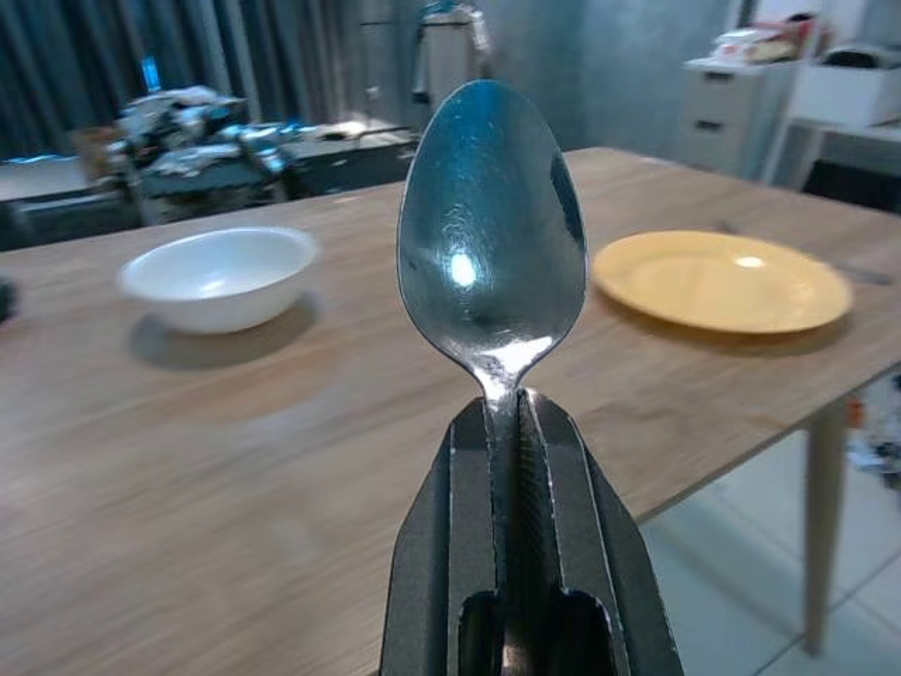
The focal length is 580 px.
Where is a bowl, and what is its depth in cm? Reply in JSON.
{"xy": [223, 280], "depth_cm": 47.8}
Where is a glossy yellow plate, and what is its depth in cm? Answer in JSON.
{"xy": [708, 280], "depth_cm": 48.4}
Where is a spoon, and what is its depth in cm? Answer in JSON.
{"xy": [489, 228], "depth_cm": 12.0}
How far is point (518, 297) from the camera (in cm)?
11.9
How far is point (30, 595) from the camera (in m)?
0.246
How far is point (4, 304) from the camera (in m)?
0.497
